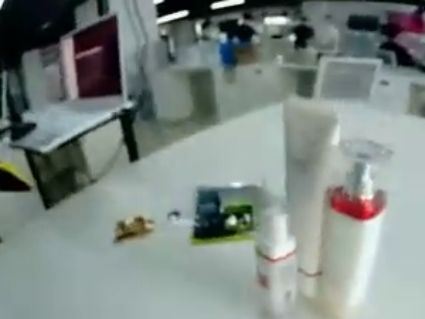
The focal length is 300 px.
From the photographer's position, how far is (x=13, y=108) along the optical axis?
123.3 cm

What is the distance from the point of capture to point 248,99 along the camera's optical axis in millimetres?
2895

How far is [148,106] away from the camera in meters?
4.158

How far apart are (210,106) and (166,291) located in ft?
11.785

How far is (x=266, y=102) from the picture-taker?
277.6 cm

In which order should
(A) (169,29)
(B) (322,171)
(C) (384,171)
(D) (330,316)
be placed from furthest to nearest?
(A) (169,29) → (C) (384,171) → (D) (330,316) → (B) (322,171)

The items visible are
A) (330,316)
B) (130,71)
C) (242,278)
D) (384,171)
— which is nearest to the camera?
(330,316)

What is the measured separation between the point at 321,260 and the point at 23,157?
177.1cm

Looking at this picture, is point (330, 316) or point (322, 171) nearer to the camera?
point (322, 171)

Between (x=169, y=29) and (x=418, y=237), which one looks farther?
(x=169, y=29)

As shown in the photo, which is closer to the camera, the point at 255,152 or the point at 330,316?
the point at 330,316

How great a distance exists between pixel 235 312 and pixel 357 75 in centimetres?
178.2

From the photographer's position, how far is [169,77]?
376.9 centimetres

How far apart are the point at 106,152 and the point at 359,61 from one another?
1.701 meters

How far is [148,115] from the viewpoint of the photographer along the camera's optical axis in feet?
13.864

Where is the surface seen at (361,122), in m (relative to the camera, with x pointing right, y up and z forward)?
(0.435, 0.128, 0.814)

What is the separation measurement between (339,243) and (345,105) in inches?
36.22

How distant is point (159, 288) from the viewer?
0.316m

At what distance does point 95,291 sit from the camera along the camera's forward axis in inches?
12.79

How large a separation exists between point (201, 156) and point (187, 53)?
3.191 m

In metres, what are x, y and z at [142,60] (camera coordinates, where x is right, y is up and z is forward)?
(-0.982, 1.431, 4.019)

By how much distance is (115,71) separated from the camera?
709 mm

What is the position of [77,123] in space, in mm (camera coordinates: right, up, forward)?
(-323, 99, 674)
